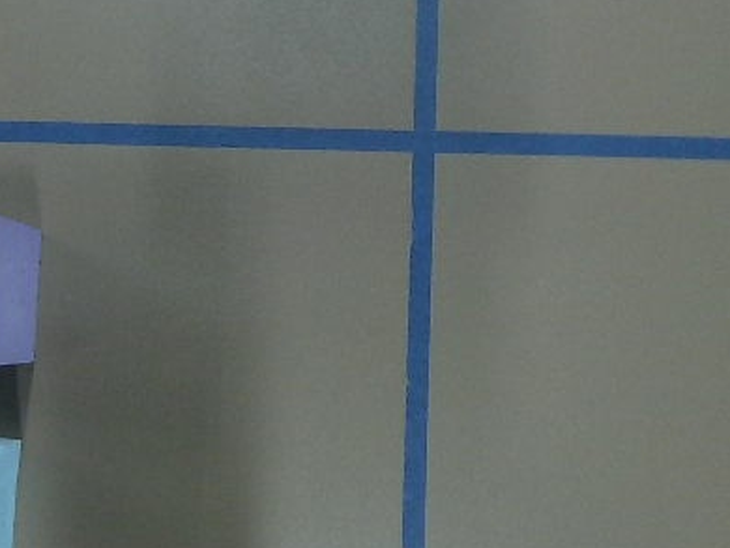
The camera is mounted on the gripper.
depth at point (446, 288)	39 centimetres
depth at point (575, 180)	40 centimetres
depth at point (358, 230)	39 centimetres
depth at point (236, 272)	39 centimetres
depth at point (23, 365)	38 centimetres
